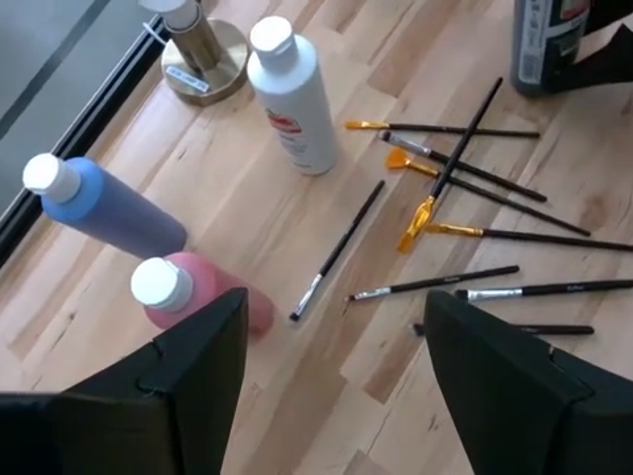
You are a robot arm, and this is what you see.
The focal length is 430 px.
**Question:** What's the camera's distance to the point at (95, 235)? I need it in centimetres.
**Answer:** Around 31.9cm.

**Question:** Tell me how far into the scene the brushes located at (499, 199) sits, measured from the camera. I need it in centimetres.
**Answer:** Around 37.1cm.

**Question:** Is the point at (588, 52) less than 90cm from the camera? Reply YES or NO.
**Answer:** YES.

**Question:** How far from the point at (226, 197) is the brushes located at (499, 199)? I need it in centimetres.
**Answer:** Around 25.1cm.

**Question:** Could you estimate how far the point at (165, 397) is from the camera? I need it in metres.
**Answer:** Around 0.059m.

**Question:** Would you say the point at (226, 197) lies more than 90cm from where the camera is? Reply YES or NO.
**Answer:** NO.

